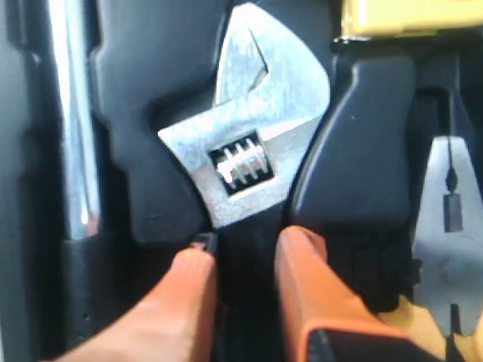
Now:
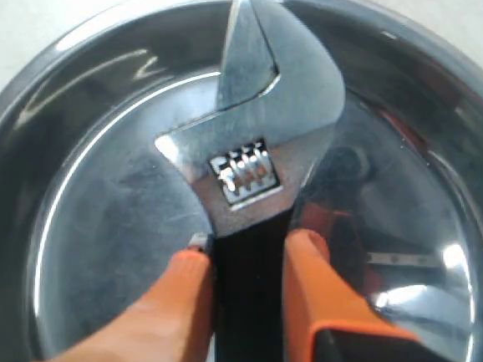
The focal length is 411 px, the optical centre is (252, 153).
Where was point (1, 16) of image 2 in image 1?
out of view
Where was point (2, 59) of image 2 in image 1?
out of view
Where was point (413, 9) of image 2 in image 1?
out of view
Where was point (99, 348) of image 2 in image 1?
on the gripper
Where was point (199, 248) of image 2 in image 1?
on the gripper
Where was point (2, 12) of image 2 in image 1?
out of view
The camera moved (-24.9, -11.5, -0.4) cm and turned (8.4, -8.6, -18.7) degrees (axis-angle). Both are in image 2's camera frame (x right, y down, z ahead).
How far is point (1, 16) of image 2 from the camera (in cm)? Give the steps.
In image 1: out of view, so can't triangulate
Estimated depth ≈ 21.5 cm
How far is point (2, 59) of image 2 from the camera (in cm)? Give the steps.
In image 1: out of view, so can't triangulate
Estimated depth ≈ 21.3 cm
